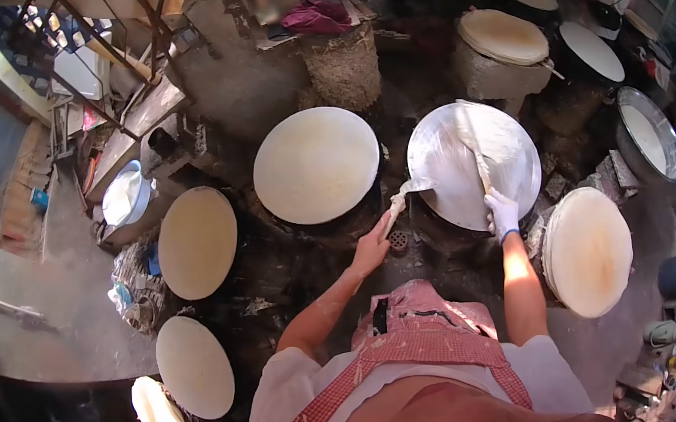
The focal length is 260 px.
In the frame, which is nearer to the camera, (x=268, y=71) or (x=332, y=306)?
(x=332, y=306)

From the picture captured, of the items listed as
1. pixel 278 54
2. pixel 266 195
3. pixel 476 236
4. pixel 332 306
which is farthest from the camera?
pixel 278 54

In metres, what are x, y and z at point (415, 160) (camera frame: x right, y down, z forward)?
(0.207, -0.136, 0.678)

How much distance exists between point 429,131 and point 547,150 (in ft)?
3.38

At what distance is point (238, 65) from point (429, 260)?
135.0cm

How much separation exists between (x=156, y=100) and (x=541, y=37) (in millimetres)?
1843

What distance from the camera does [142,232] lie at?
123.9 centimetres

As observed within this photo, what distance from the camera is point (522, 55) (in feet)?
2.17

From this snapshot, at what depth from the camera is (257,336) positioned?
0.88 metres

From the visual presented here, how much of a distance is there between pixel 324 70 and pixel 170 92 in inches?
31.91

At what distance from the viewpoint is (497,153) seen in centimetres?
62.2

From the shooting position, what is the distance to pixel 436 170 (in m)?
0.65

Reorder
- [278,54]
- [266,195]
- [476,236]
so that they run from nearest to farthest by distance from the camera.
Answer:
[476,236] → [266,195] → [278,54]

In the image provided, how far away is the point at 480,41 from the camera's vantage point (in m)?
0.75

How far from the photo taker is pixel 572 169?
110.8 cm

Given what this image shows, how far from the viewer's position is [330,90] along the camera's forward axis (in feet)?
3.22

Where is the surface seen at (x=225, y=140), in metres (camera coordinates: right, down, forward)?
(-0.583, -0.358, 1.244)

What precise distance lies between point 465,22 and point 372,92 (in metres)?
0.53

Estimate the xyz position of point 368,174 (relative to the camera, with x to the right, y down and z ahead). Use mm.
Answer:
(82, -99, 718)

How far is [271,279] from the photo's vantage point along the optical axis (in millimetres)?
1032

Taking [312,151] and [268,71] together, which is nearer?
[312,151]

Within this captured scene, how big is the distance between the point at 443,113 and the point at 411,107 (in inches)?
39.91

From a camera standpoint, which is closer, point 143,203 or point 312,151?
point 312,151
